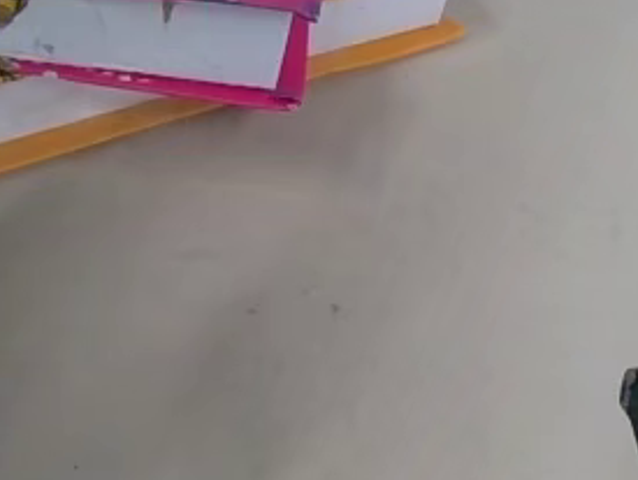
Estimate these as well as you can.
Need depth of the surface at (402, 198) from the camera.
Answer:
25 centimeters.
How far is the surface at (571, 277) from where the picture was taken?
Answer:
24 centimeters.
I'd like the distance from the camera to the surface at (251, 191).
Answer:
24 centimeters.
Compute the depth of the surface at (45, 107) in camera coordinates.
Answer:
23 centimeters.
How far is the surface at (476, 3) from me, looking through this camera?
Answer:
30 centimeters.
the depth at the surface at (214, 444)?
Answer:
19 centimeters.
Kindly provide the distance between the surface at (476, 3) and the surface at (214, 444).
Answer:
18 centimeters.
I want to know how far the surface at (625, 228) is from the surface at (45, 107).
Answer:
15 centimeters.
